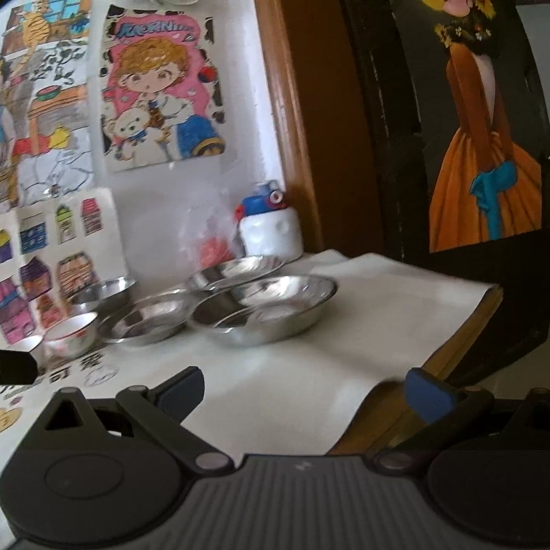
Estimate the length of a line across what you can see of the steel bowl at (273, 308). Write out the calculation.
Actual span ≈ 14.0 cm
Opposite edges: (195, 328), (335, 293)
Span in pixels = √((335 − 195)² + (328 − 293)²) = 144 px
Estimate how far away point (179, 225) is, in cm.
56.4
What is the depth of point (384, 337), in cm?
25.5
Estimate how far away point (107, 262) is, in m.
0.48
